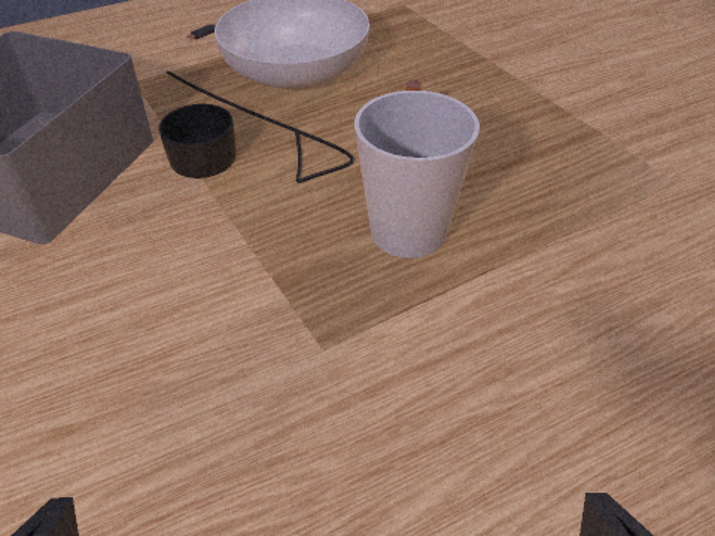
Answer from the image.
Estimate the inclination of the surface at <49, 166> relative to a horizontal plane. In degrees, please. 90
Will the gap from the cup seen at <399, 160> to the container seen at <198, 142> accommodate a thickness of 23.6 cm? no
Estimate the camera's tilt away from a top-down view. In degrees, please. 44
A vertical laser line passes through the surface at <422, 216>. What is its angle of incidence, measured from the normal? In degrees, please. 83
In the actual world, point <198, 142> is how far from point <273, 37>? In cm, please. 19.9
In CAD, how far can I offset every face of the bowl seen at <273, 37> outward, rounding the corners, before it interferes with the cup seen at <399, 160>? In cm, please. 16.2
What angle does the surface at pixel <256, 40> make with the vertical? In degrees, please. 55
